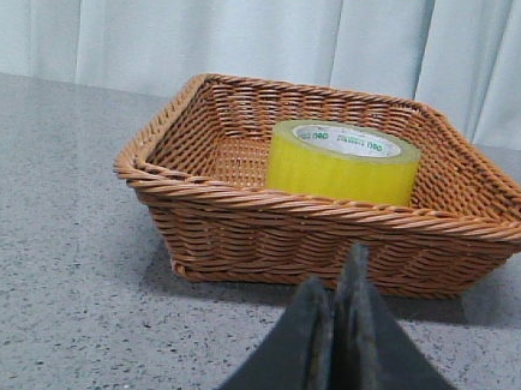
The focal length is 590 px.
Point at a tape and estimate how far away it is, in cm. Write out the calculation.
Position in the image: (318, 157)
Opposite edges: (270, 151), (416, 170)
Span in pixels = √((416 − 270)² + (170 − 151)²) = 147 px
Actual span ≈ 10.3 cm
Depth = focal length × actual span ÷ span in pixels = 590 × 10.3 ÷ 147 = 41.3 cm
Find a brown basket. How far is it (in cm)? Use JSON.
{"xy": [195, 163], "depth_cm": 45.4}
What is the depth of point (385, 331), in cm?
9.5
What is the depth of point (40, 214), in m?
0.383
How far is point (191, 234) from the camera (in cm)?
30.9
